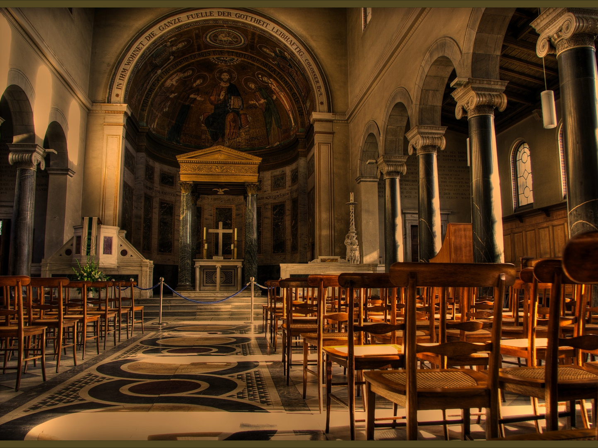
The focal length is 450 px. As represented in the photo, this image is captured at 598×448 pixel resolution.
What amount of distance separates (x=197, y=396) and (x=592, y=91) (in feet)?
16.3

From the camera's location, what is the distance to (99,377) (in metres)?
4.12

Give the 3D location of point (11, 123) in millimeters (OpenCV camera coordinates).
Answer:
(-8817, -3074, 13995)

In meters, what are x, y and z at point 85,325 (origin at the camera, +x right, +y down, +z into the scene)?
(-2.43, 1.15, 5.19)

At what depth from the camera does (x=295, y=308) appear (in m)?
4.24

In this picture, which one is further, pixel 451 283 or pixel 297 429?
pixel 297 429

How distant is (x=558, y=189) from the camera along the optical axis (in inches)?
445

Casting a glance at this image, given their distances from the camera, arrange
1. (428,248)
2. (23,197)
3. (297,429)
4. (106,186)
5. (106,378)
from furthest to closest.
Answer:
(106,186)
(23,197)
(428,248)
(106,378)
(297,429)

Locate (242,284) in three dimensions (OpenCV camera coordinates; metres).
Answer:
(-1.92, 2.07, 15.43)

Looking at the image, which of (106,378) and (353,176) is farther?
(353,176)

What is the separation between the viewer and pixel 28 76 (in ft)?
33.9

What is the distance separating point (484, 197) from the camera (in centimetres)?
664

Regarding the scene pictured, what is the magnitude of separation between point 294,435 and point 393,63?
31.8ft

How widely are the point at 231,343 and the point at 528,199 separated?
10.3m

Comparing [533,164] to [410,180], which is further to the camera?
[410,180]

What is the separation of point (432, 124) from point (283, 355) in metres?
6.42

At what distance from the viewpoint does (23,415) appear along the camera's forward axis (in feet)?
9.71

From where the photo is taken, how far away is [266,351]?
5.62 metres

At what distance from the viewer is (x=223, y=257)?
16032 millimetres

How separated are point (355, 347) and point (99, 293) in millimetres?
4589

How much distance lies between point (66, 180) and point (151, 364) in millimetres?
9631

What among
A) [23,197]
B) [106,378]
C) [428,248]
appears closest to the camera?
[106,378]

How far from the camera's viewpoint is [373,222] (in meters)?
13.1
